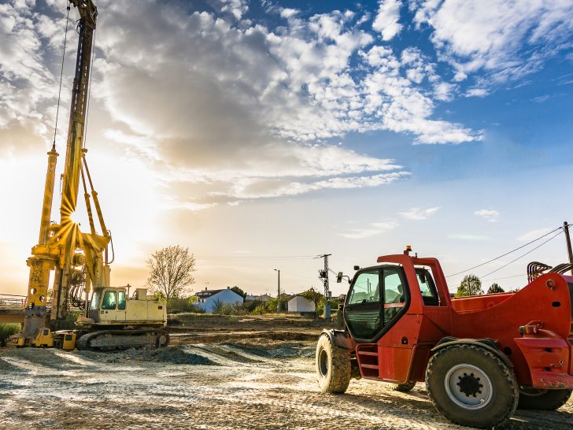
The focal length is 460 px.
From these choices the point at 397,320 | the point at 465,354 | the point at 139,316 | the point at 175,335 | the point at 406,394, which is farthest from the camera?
the point at 175,335

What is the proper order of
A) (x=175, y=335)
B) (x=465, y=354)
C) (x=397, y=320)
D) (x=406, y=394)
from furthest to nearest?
(x=175, y=335), (x=406, y=394), (x=397, y=320), (x=465, y=354)

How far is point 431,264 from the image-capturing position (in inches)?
327

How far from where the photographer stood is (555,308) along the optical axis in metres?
6.75

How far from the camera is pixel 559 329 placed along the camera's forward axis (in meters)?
6.67

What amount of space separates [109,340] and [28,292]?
5.07 metres

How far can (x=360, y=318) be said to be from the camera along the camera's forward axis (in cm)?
874

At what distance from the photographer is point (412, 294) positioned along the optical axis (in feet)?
25.5

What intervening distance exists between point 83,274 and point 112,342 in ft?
14.9

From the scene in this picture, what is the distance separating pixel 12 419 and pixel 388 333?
20.4 ft

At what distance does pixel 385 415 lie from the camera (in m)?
7.30

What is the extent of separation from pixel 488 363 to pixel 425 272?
7.29 feet

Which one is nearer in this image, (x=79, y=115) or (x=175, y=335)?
(x=79, y=115)

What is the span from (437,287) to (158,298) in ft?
50.7

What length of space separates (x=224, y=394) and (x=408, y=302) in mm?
4016

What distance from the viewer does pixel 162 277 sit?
5611 cm

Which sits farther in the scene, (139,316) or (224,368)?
(139,316)

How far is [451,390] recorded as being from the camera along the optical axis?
266 inches

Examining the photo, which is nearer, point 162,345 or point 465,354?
point 465,354

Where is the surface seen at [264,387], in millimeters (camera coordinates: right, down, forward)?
(-496, 3766, 9878)

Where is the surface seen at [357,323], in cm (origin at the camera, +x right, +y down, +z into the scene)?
(134, 207, 881)

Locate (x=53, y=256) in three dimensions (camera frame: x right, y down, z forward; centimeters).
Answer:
(-1082, 194, 2052)

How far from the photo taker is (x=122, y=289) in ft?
63.3
